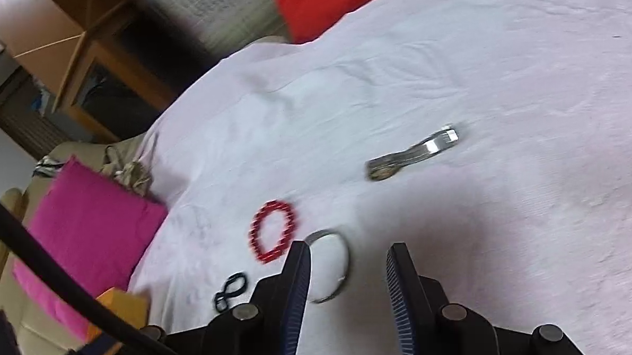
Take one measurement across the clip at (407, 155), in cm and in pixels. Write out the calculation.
Real size ≈ 8.2 cm
Edge pixels: (366, 175), (458, 133)
Size in the image = √((458 - 366)² + (175 - 133)²) = 101 px
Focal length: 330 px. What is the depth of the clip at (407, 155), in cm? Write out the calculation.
Distance = focal length · real size / size in the image = 330 · 8.2 / 101 = 26.8 cm
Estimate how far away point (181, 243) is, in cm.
44.3
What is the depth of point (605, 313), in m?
0.114
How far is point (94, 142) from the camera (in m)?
1.000
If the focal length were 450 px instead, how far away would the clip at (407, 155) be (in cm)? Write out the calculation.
Distance = focal length · real size / size in the image = 450 · 8.2 / 101 = 36.5 cm
